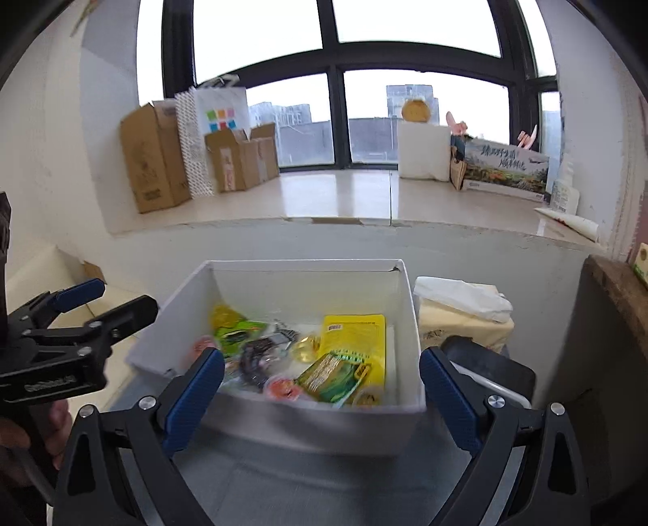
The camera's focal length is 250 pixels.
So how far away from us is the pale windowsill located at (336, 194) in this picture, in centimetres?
About 56.2 cm

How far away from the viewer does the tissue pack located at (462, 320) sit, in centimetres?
About 25.7 cm

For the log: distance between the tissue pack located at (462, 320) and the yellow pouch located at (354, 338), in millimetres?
About 140 mm

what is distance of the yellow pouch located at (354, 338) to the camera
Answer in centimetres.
About 31.9 cm

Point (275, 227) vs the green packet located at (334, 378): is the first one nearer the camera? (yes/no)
No

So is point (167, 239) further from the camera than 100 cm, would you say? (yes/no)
No

